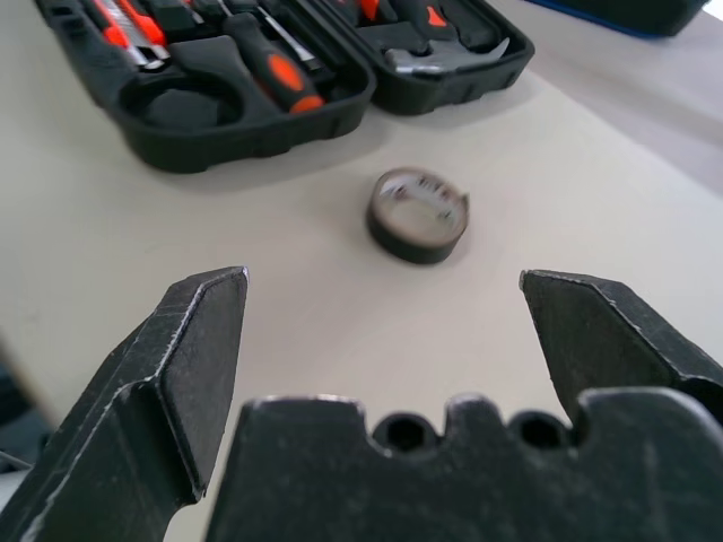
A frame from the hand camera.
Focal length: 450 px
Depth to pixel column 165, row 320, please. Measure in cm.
Approximately 6.8 cm
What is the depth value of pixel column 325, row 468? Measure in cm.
Approximately 4.7 cm
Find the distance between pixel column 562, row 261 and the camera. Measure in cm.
Approximately 23.2 cm
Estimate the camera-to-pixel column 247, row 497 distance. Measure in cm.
Approximately 4.4 cm
